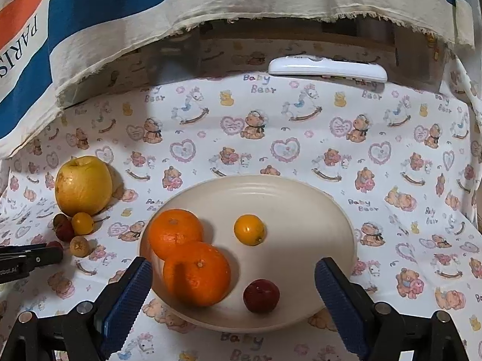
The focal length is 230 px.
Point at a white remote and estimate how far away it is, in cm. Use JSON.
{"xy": [305, 64], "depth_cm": 21.9}
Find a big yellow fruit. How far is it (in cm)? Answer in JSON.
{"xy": [82, 185], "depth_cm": 25.0}
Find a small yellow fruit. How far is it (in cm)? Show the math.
Position in the image: (250, 231)
Edges: (238, 218), (261, 242)
Size in pixels = √((261 - 238)² + (242 - 218)²) = 33 px
Actual size ≈ 3.0 cm
Depth = focal length · actual size / size in pixels = 230 · 3.0 / 33 = 20.9 cm
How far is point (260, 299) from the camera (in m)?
0.150
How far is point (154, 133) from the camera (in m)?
0.289
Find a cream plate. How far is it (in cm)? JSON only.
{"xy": [307, 228], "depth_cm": 22.6}
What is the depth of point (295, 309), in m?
0.147
